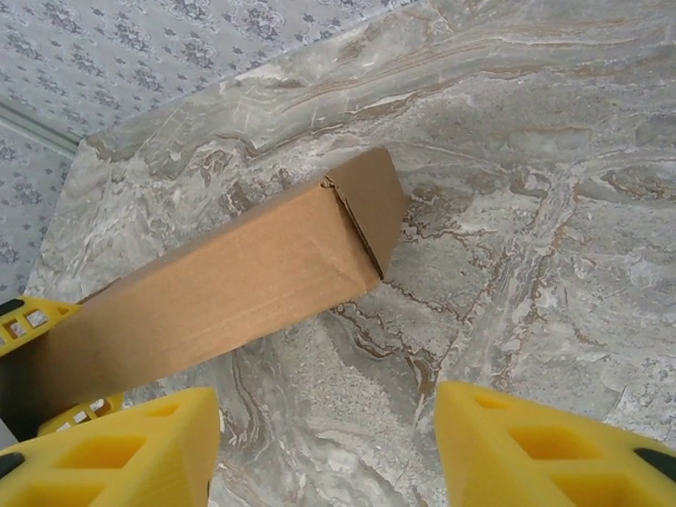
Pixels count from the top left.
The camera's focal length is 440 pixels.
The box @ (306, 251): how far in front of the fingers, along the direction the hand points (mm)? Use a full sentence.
For the fingertips to be even with the box @ (306, 251), the arm must advance 104 millimeters.
